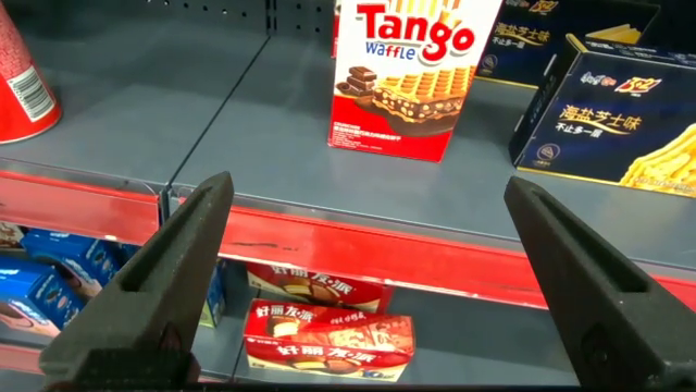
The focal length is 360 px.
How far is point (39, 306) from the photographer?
49.0 cm

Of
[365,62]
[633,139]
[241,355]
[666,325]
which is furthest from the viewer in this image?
[241,355]

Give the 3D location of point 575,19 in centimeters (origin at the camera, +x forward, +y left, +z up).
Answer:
(38.7, -25.1, 19.5)

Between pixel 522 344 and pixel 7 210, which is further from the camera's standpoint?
pixel 522 344

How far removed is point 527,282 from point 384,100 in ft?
0.576

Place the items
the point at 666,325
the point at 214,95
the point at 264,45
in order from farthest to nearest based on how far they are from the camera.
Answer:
the point at 264,45, the point at 214,95, the point at 666,325

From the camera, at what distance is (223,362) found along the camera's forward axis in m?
0.569

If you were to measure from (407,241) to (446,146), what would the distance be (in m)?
0.098

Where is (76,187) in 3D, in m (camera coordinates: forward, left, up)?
(0.249, 0.194, 0.006)

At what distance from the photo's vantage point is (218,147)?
0.954ft

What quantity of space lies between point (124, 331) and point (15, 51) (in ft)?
0.969

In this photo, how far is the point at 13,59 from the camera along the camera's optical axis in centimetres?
24.6

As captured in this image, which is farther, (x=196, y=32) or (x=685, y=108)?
(x=196, y=32)

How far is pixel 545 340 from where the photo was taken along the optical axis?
0.661 m

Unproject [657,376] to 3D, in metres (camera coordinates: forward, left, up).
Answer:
(0.062, -0.055, -0.032)

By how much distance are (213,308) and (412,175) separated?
43.8cm

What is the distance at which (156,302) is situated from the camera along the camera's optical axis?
0.231 ft

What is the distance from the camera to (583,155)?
12.00 inches

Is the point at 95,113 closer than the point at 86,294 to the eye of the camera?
Yes

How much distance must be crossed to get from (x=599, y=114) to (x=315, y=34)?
0.331 metres

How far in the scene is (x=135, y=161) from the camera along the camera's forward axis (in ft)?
0.878

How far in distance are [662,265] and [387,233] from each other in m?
0.204

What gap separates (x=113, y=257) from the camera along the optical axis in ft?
1.957
